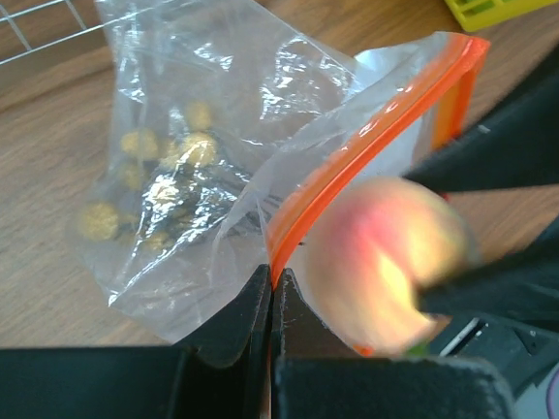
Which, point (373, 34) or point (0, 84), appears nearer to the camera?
point (0, 84)

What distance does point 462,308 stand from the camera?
133 millimetres

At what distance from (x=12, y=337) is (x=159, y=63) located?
25.2 cm

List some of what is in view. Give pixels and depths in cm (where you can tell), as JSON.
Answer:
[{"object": "bag", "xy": [174, 80], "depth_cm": 33.0}, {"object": "zipper", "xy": [368, 134]}]

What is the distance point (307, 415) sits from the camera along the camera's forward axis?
32 mm

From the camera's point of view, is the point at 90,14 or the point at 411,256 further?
the point at 90,14

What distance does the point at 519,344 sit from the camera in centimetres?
46.4

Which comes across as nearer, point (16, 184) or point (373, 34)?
point (16, 184)

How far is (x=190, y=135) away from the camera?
0.329 m

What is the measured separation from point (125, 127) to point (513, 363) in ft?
1.711

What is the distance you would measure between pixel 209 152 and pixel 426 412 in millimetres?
314

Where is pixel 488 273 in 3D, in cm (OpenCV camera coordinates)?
(6.8, 2.1, 11.9)

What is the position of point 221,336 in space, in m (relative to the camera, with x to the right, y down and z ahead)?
(-0.013, 0.028, 0.083)

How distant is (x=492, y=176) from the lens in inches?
6.41

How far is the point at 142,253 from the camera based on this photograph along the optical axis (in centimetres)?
31.8

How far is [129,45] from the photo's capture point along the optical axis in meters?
0.317

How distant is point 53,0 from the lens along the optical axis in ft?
1.005

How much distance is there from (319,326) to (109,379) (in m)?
0.063
